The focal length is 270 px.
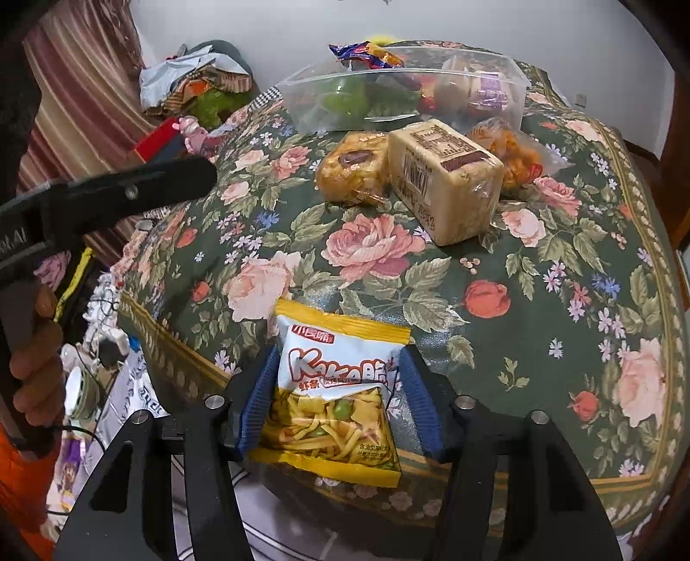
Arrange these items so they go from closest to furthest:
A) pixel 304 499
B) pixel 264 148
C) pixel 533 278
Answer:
pixel 304 499
pixel 533 278
pixel 264 148

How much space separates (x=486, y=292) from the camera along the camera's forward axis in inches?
4.76

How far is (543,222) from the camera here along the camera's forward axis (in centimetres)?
13.2

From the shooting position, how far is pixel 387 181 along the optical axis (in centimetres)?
16.9

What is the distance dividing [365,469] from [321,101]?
296mm

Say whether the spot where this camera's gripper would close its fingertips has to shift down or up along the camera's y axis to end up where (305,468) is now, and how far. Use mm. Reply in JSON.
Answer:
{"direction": "down", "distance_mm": 32}

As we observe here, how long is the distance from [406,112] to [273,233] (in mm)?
168

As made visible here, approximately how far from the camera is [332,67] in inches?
11.10

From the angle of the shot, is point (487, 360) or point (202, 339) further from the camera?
point (202, 339)

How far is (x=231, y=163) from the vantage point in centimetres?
28.3

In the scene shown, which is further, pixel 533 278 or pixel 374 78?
pixel 374 78

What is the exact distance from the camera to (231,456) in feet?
0.20

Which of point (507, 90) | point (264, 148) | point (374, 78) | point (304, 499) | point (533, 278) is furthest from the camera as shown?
point (264, 148)

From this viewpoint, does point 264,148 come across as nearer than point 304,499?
No

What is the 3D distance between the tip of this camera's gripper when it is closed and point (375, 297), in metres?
0.04

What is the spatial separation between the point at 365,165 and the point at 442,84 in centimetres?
11.4

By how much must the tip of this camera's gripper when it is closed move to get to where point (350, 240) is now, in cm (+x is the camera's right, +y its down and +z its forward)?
(0.7, -6.5, 3.3)

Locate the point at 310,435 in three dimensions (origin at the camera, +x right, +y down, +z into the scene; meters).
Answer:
(-0.010, 0.055, 0.088)

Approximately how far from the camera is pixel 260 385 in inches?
3.37

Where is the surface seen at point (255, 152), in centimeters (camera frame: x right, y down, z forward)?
(-9.9, -16.2, 28.6)

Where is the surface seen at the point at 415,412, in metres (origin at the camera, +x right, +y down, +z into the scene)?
(0.028, 0.046, 0.087)

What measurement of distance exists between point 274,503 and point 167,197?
0.15 metres

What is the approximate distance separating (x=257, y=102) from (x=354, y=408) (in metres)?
1.26

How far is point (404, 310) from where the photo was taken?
0.13 m

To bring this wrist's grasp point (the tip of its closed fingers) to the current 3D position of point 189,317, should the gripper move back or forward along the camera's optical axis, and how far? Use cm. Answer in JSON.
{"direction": "forward", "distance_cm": 3.4}

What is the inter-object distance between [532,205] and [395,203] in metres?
0.10

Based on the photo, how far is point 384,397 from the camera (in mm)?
100
